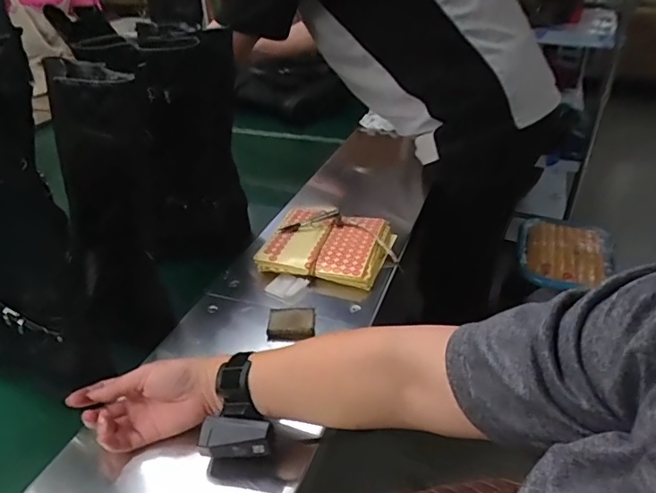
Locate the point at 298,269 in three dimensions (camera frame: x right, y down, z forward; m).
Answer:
(-0.043, 0.033, 0.736)

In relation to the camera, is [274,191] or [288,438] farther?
[274,191]

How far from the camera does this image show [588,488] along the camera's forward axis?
24.0 centimetres

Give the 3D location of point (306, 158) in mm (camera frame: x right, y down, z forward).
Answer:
(-58, -236, 1351)

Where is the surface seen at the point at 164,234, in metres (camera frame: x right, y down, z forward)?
(-0.242, -0.018, 0.744)

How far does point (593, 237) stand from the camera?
1.46 meters

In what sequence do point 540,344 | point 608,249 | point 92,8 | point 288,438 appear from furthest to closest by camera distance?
1. point 608,249
2. point 92,8
3. point 288,438
4. point 540,344

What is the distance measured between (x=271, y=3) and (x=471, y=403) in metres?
0.78

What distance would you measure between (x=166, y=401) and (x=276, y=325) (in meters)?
0.17

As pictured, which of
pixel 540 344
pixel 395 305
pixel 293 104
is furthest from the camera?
pixel 395 305

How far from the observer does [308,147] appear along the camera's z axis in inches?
52.08

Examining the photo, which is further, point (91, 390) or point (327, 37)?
point (327, 37)

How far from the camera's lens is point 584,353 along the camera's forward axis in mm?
272

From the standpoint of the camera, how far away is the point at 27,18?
4.443 feet

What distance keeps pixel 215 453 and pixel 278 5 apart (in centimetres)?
72.8

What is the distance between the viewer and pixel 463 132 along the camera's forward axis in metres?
1.08

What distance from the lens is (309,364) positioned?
0.45m

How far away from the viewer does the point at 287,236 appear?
81.4cm

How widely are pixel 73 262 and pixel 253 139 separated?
0.72 meters

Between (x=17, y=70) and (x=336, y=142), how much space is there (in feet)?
2.40

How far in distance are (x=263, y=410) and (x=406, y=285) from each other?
1472 mm

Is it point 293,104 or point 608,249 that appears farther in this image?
point 608,249

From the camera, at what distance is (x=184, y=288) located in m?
0.78
